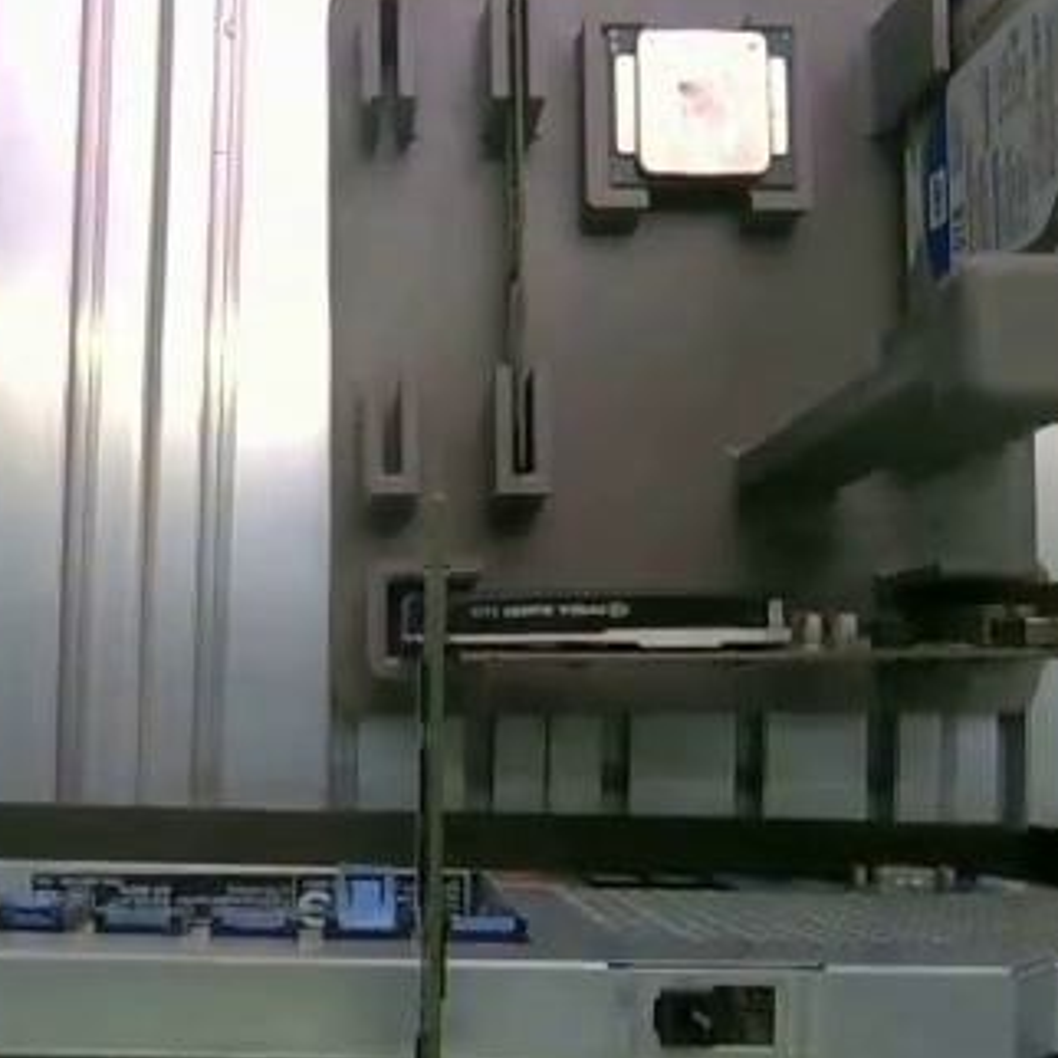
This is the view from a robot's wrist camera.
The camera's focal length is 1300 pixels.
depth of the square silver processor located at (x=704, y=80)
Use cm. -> 36.4
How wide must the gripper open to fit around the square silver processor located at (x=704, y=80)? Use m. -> 0.038
